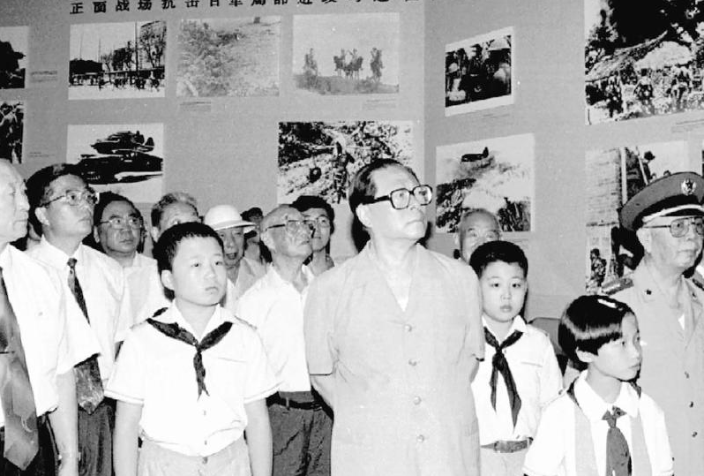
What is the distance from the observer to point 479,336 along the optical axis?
2.45 metres

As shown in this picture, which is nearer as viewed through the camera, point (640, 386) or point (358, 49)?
point (640, 386)

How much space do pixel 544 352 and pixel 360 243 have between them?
2.68 metres

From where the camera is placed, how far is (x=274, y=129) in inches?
223

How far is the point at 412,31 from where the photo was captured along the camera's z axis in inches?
217

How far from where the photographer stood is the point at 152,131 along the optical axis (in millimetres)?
5833

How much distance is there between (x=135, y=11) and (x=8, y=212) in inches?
156

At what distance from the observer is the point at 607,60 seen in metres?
4.32

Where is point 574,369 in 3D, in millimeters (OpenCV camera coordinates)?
(967, 571, 2924)

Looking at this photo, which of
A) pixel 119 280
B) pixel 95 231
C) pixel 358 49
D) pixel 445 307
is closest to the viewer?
pixel 445 307

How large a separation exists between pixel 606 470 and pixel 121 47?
17.0ft

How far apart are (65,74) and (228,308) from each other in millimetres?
3238

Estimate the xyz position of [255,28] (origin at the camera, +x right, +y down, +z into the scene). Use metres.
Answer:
(-0.81, -1.76, 5.71)

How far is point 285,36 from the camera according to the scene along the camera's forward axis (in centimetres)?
566

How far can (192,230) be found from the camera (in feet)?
9.13

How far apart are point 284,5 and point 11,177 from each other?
3.67 m

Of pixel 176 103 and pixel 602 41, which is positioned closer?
pixel 602 41

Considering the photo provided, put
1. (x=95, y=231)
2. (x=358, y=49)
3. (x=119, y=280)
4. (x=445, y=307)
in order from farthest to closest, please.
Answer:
(x=358, y=49)
(x=95, y=231)
(x=119, y=280)
(x=445, y=307)

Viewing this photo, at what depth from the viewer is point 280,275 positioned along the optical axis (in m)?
3.74

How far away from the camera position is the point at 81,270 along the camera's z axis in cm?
346

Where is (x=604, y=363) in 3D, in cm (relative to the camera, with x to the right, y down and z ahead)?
(93, 46, 248)

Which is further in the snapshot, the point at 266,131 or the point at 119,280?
the point at 266,131

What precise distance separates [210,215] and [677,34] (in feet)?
10.3
